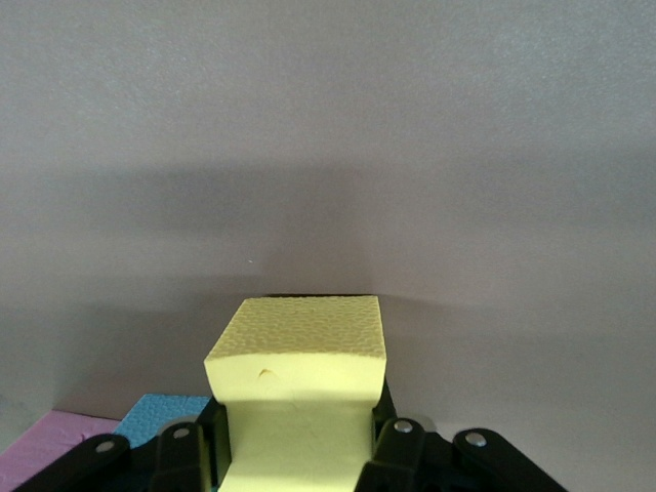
> Is the separation between the yellow block @ column 298, row 374 and the camera under 7 cm?
No
> How far off is the point at column 8, row 346 from whoever took this picture (centimeters)?
Roughly 22.2 cm
> Say how far the yellow block @ column 298, row 374 is from the point at column 8, row 346. Answer in centimeters.
Roughly 19.8 cm
> For this image, determine the depth of the point at column 17, row 160. Answer in centimeters.
Roughly 18.7 cm
> Tell me whether the point at column 80, row 176 is closer to the camera than the point at column 226, row 62.
No
> Nearer to camera: the point at column 439, row 213, or the point at column 73, row 412?
The point at column 439, row 213
> distance from camera to the point at column 417, row 76 (centimeters)?
Roughly 15.3 cm
